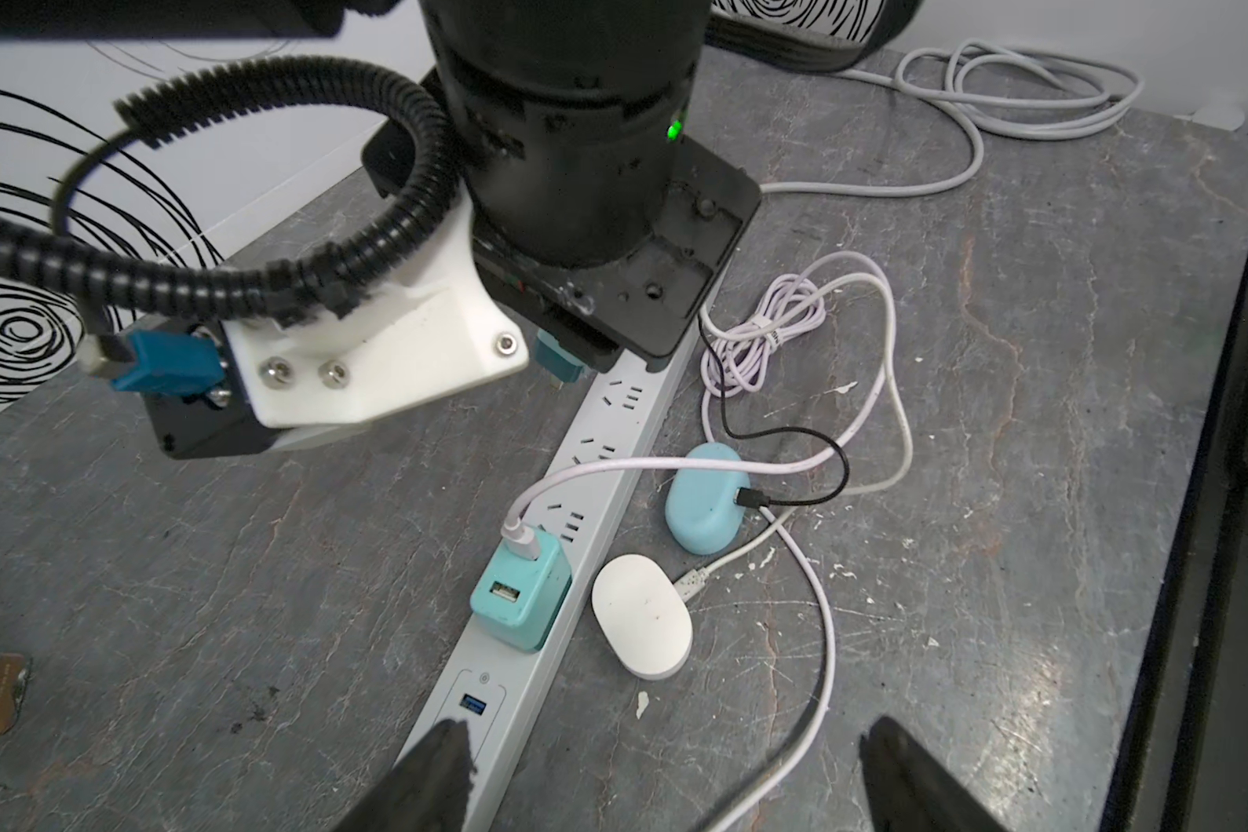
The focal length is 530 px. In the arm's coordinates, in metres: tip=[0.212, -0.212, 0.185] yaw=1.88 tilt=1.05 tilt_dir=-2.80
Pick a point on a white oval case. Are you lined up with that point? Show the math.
White oval case: pixel (642, 626)
Spot straight below the gripper: (685, 776)
Offset right in the image ~ -0.019 m
Offset up in the image ~ 0.059 m
Image right, in the arm's axes = (cos(yaw), sin(yaw)) = (cos(1.88), sin(1.88)) = (-0.304, 0.953)
Image up, in the arm's axes = (-sin(yaw), cos(yaw)) = (-0.953, -0.304)
Move = offset right * image right + offset up * image up = -0.019 * (-0.304, 0.953) + 0.059 * (-0.953, -0.304) = (-0.050, -0.036) m
Goal = tip + move = (0.212, -0.212) + (-0.050, -0.036) = (0.162, -0.248) m
Distance to move = sqrt((-0.050)**2 + (-0.036)**2) = 0.062 m
Lined up (within 0.02 m)? 0.062 >= 0.02, so no
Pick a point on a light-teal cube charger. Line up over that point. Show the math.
Light-teal cube charger: pixel (520, 600)
Spot straight below the gripper: (685, 776)
Offset right in the image ~ -0.064 m
Offset up in the image ~ 0.056 m
Image right, in the arm's axes = (cos(yaw), sin(yaw)) = (cos(1.88), sin(1.88)) = (-0.304, 0.953)
Image up, in the arm's axes = (-sin(yaw), cos(yaw)) = (-0.953, -0.304)
Move = offset right * image right + offset up * image up = -0.064 * (-0.304, 0.953) + 0.056 * (-0.953, -0.304) = (-0.034, -0.078) m
Goal = tip + move = (0.212, -0.212) + (-0.034, -0.078) = (0.178, -0.290) m
Distance to move = sqrt((-0.034)**2 + (-0.078)**2) = 0.085 m
Already lined up (within 0.02 m)? 0.085 >= 0.02, so no
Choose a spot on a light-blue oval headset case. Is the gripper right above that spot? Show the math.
Light-blue oval headset case: pixel (706, 497)
Spot straight below the gripper: (685, 776)
Offset right in the image ~ 0.015 m
Offset up in the image ~ 0.120 m
Image right, in the arm's axes = (cos(yaw), sin(yaw)) = (cos(1.88), sin(1.88)) = (-0.304, 0.953)
Image up, in the arm's axes = (-sin(yaw), cos(yaw)) = (-0.953, -0.304)
Move = offset right * image right + offset up * image up = 0.015 * (-0.304, 0.953) + 0.120 * (-0.953, -0.304) = (-0.119, -0.022) m
Goal = tip + move = (0.212, -0.212) + (-0.119, -0.022) = (0.093, -0.234) m
Distance to move = sqrt((-0.119)**2 + (-0.022)**2) = 0.121 m
Lined up (within 0.02 m)? 0.121 >= 0.02, so no
